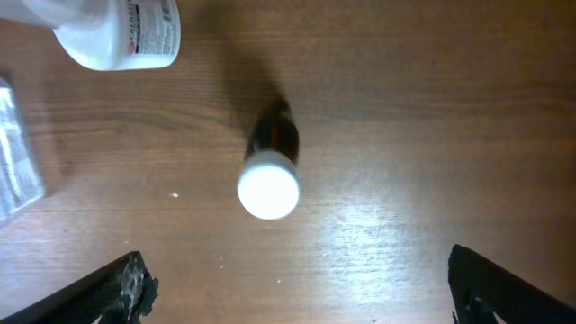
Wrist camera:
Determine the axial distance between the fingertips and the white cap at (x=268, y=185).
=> 4.7 cm
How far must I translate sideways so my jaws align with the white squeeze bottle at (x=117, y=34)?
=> Left: 7.7 cm
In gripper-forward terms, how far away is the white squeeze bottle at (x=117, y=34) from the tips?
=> 7.2 cm
